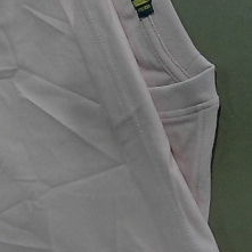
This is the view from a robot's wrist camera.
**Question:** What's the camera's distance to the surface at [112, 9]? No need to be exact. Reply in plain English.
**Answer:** About 35 cm.

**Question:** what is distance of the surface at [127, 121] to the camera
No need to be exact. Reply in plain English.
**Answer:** The depth is 35 cm.

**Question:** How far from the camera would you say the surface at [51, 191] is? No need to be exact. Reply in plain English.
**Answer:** Approximately 38 cm.

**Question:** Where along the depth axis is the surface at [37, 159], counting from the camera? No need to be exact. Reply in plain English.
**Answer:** Roughly 38 cm from the viewpoint.

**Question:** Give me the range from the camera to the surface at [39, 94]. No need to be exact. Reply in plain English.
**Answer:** The depth is 38 cm.

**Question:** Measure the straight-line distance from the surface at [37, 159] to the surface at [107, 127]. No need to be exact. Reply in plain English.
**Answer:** About 6 cm, straight-line.

